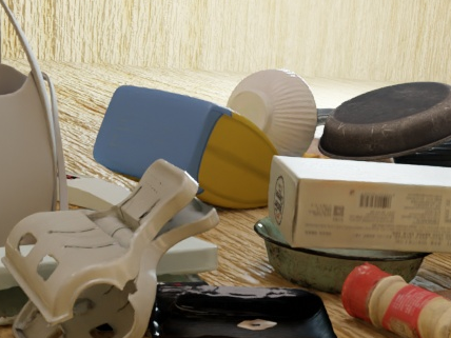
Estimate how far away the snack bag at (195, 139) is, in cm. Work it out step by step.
Endpoints: (103, 117), (269, 173)
Actual size ≈ 19.9 cm
Apparent size = sqrt((269 - 103)^2 + (173 - 117)^2) = 175 px
Focal length ≈ 970 px
Depth = focal length * actual size / apparent size = 970 * 19.9 / 175 = 110.3 cm
